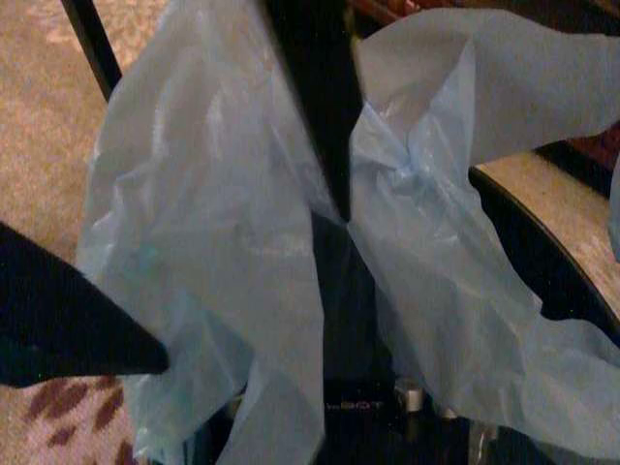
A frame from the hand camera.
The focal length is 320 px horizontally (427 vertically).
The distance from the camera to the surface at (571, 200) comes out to 0.70 m.
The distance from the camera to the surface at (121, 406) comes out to 0.32 m.
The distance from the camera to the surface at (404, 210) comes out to 0.14 m.
